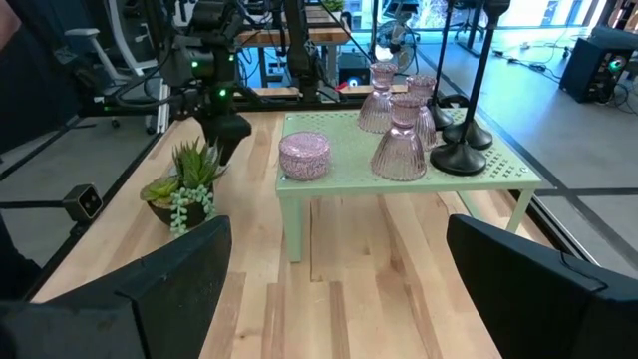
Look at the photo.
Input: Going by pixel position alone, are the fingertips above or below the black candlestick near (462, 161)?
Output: below
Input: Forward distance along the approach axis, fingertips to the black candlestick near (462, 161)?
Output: 11.2 in
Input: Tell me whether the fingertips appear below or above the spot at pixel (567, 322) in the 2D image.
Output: above
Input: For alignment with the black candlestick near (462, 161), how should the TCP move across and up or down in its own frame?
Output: 6.6 in to the right and 2.5 in down
